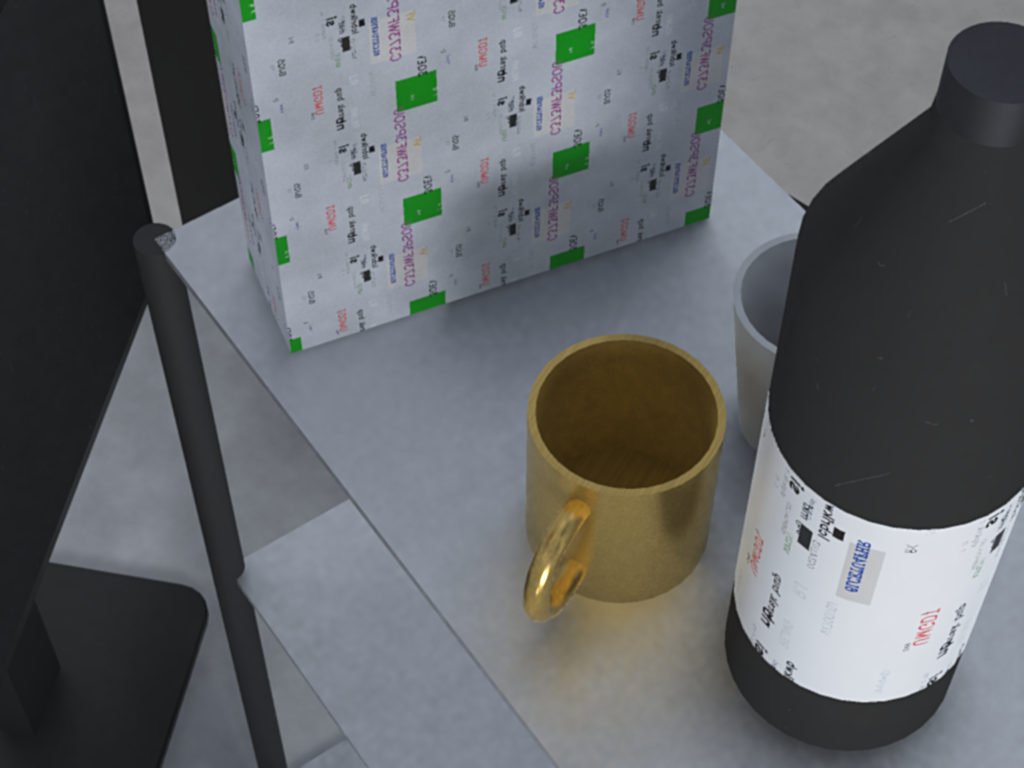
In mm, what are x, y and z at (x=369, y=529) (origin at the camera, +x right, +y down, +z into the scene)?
(-82, 84, 1116)

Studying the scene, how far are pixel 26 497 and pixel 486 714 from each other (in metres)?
0.359

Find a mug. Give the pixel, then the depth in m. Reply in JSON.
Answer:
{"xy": [623, 441], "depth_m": 0.795}

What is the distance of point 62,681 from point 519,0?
2.634ft

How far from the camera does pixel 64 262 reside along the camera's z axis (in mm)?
1230

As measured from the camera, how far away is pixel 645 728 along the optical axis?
729 mm

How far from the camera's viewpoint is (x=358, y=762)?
1339mm

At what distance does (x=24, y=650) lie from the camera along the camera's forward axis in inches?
51.01

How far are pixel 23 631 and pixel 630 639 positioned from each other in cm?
65.5

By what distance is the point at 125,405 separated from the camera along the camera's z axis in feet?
5.002

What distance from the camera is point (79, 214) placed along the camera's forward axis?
48.96 inches

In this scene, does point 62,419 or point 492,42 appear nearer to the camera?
point 492,42

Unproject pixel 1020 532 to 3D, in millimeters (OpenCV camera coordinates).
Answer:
(204, 60, 781)

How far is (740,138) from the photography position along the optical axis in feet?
9.247

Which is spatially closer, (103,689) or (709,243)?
(709,243)

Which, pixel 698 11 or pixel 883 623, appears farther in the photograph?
pixel 698 11

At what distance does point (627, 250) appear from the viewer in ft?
2.847

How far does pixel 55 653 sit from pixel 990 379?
3.146 ft
